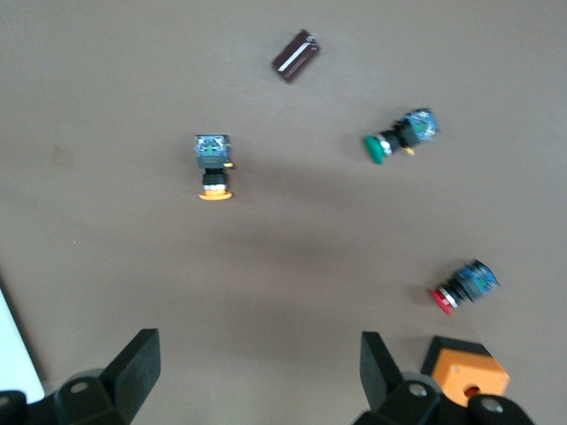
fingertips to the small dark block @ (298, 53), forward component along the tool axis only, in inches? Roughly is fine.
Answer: approximately 9 in
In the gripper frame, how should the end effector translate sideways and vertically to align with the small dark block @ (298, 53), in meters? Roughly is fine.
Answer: right by 0.03 m, then up by 0.21 m
